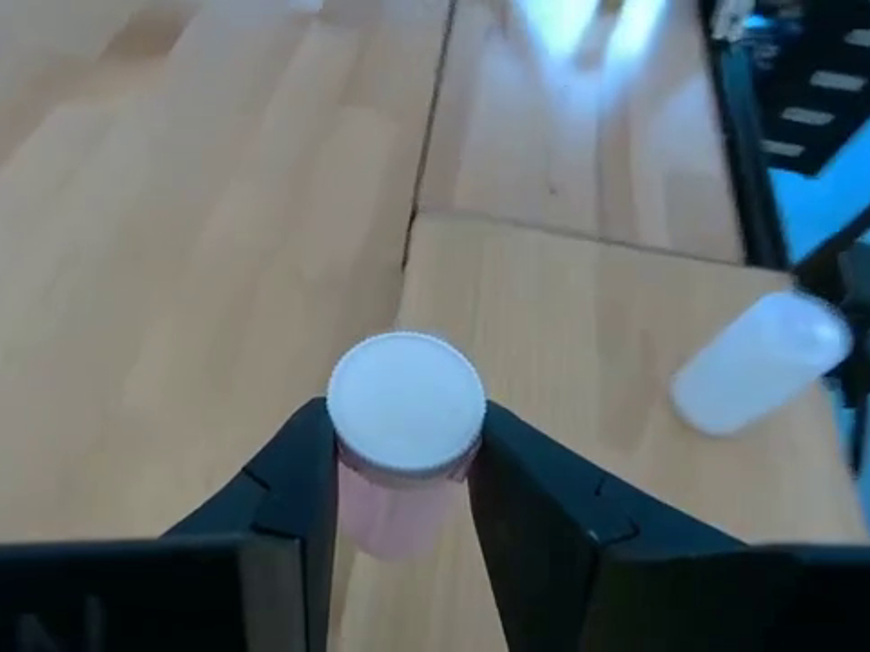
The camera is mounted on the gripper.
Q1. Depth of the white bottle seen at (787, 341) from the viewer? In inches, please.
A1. ~8.0 in

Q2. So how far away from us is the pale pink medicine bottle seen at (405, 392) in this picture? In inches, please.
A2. ~4.0 in

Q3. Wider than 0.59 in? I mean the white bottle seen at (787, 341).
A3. yes

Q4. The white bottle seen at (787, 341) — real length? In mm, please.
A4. ~67 mm

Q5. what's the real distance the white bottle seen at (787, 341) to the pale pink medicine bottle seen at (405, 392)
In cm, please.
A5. ~17.6 cm

